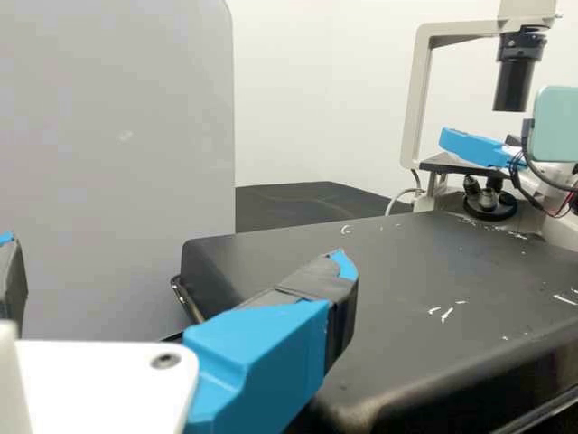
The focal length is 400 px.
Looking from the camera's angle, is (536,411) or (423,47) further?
(423,47)

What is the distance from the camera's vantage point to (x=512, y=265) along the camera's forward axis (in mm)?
292

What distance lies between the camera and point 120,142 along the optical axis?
29.7 cm

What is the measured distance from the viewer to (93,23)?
271mm

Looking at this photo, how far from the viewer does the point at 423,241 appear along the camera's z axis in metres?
0.34

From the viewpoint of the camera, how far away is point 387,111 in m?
0.95

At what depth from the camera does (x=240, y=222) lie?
663 millimetres

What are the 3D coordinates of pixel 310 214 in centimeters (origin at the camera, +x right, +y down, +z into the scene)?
(4.2, -0.7, 71.9)

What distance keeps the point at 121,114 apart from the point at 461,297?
0.26 m

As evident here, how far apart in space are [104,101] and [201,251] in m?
0.13

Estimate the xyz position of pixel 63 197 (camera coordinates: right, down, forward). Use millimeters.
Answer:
(-155, -15, 284)

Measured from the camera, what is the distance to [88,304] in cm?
30.9

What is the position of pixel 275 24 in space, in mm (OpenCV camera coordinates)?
(-26, -453, 954)

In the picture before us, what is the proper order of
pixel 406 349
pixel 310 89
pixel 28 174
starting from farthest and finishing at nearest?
1. pixel 310 89
2. pixel 28 174
3. pixel 406 349

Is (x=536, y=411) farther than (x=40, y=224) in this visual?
No

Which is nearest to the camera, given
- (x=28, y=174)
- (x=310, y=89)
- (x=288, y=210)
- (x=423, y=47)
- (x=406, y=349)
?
(x=406, y=349)

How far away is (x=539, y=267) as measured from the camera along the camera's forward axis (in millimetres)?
291

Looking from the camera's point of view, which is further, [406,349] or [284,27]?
[284,27]

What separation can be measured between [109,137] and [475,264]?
27.8cm

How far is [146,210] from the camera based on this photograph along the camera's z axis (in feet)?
1.05

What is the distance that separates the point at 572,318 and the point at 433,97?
729 millimetres

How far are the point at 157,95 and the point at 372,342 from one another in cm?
23.3

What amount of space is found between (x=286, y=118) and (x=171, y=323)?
75.7 centimetres
